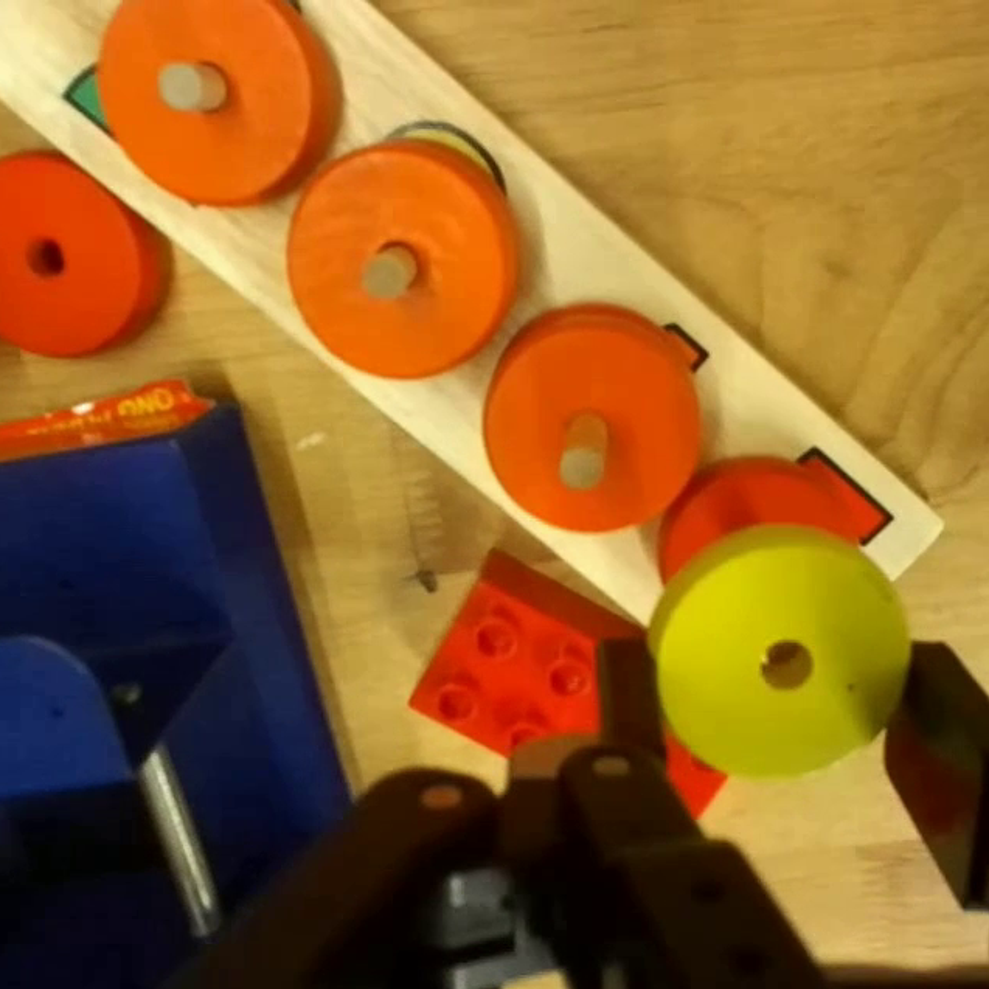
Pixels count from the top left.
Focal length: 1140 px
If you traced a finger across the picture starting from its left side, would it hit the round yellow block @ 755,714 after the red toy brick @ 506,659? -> yes
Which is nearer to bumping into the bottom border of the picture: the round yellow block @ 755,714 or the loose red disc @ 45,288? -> the round yellow block
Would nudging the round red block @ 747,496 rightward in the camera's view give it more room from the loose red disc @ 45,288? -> yes
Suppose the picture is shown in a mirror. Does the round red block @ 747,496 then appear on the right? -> no
